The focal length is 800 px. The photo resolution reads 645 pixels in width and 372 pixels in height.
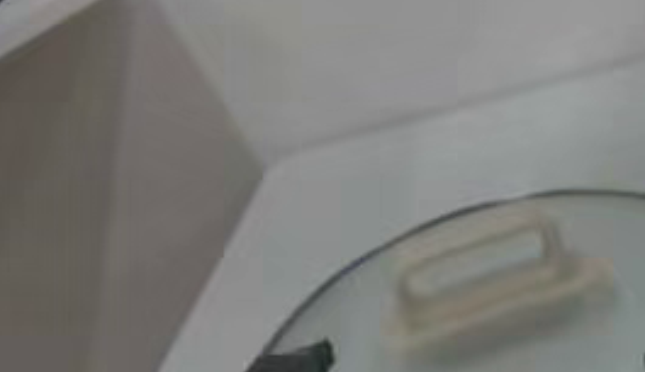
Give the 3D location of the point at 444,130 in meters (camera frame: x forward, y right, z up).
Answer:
(0.675, 0.105, 0.048)

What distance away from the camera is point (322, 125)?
0.754 metres

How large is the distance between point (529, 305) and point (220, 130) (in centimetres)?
45.8

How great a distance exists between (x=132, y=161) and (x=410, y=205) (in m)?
0.338

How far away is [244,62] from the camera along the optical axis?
742mm

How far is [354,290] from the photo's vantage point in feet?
1.655

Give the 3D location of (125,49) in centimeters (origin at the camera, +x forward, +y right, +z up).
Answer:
(76.0, -17.4, 12.4)

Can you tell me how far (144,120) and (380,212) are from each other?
300 millimetres

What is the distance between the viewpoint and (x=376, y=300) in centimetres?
48.5

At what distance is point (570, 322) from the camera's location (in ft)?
1.313

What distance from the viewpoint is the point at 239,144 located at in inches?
30.78

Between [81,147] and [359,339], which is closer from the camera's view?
[359,339]

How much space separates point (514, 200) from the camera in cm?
52.9

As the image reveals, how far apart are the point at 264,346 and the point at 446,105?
0.315m

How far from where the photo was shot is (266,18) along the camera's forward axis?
2.359 feet

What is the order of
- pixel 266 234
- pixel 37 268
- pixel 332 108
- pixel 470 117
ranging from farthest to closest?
pixel 37 268
pixel 332 108
pixel 470 117
pixel 266 234

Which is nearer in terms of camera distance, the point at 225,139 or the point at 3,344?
the point at 225,139

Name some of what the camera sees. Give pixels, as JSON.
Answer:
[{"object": "glass cover", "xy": [531, 285]}]
